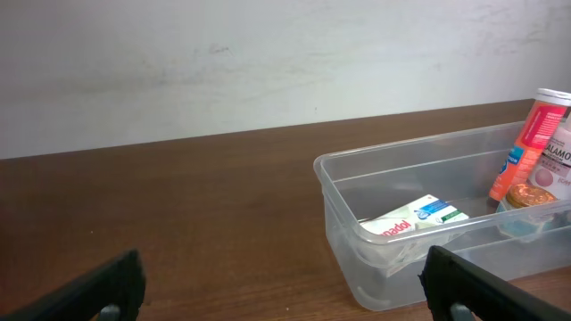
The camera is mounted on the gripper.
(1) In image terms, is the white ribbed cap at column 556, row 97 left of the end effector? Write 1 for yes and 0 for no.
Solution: 0
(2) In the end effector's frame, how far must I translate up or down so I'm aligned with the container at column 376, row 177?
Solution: down by 87 mm
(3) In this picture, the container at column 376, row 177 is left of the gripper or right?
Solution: right
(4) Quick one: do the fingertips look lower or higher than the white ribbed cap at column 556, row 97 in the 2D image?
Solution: lower
